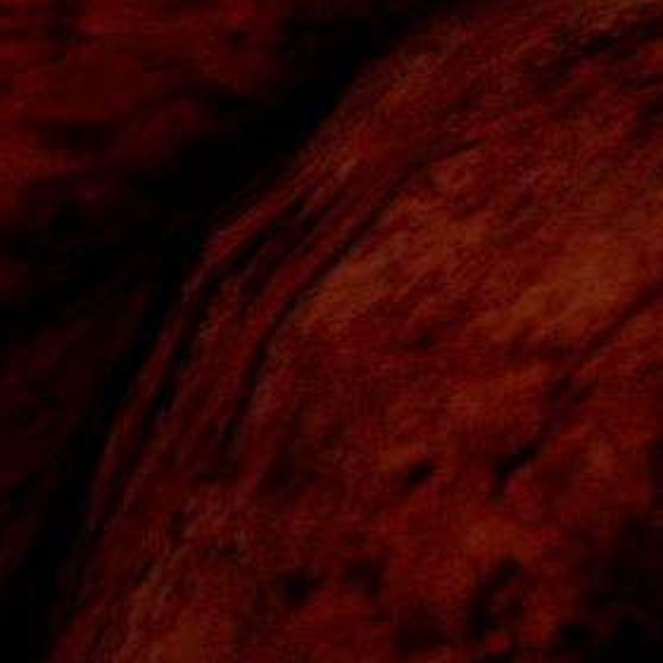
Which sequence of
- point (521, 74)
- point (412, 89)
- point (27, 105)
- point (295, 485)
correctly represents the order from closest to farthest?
point (295, 485)
point (521, 74)
point (412, 89)
point (27, 105)

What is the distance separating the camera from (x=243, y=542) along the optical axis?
216cm

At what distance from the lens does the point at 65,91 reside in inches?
139

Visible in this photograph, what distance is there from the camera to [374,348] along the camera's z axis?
221 cm

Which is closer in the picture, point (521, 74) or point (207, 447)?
point (207, 447)

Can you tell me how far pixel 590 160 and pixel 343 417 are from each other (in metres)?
1.15

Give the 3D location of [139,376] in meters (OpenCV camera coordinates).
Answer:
(-0.74, 0.17, 3.18)

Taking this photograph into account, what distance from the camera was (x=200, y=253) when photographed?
328 centimetres

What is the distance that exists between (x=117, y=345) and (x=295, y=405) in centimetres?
167

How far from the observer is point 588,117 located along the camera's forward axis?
252cm

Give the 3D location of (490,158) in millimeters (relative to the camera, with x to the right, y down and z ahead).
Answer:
(570, -618, 2610)

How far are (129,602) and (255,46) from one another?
249cm

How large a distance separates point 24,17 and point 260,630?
2548 millimetres

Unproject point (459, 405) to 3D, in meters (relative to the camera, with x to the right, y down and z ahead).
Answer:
(0.34, 0.19, 1.96)

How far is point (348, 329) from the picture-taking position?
2.32 m

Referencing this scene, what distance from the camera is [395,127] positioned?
3.14m

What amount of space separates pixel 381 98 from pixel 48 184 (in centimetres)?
167

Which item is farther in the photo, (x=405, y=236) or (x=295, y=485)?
(x=405, y=236)

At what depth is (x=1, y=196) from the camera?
3850mm

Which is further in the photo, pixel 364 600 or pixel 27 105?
pixel 27 105

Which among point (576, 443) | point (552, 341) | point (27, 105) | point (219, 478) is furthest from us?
point (27, 105)

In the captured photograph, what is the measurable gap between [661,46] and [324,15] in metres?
1.66

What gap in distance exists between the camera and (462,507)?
1835mm
